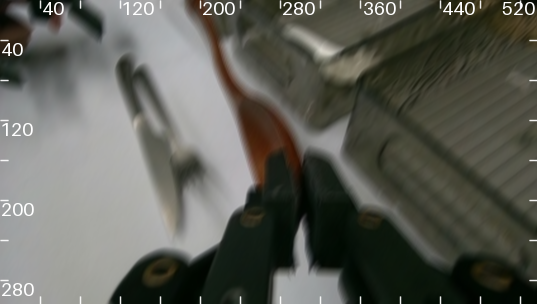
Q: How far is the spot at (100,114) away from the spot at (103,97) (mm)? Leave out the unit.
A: 26
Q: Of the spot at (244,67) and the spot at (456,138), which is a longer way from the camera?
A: spot at (244,67)
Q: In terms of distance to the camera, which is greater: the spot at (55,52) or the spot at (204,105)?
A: spot at (55,52)
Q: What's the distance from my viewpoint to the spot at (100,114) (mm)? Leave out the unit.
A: 275
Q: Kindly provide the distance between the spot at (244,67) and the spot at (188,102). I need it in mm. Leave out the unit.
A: 70
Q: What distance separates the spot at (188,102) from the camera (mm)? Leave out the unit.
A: 274
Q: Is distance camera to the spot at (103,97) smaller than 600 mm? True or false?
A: true
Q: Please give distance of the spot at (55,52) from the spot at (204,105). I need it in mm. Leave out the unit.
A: 234
